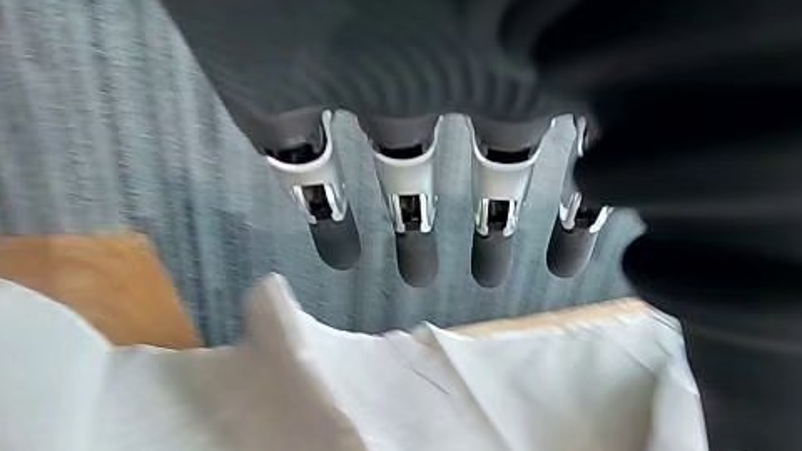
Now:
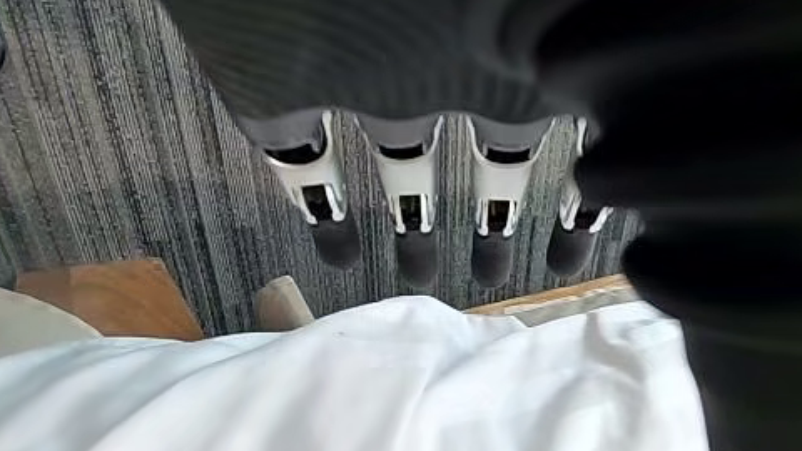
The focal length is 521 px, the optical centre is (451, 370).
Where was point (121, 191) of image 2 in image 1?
[110, 163]
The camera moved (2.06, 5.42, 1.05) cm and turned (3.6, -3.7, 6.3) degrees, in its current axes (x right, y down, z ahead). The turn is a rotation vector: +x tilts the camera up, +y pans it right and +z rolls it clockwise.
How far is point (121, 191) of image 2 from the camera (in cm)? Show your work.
Same point in image 1: (110, 163)
Lens distortion: small
With the camera's turn undone = (110, 163) rotated by (-3.6, 3.7, -6.3) degrees = (145, 241)
Parallax in y = 241 - 191 = 50 px
Pixels from centre = 241 - 370 = -129 px
Depth = (focal length · move down - pixels from centre · move ahead) / parallax = (521 · 5.42 - (-129) · 1.05) / 50 = (2823.82 - (-135.45)) / 50 = 2959.27 / 50 = 59.2 cm
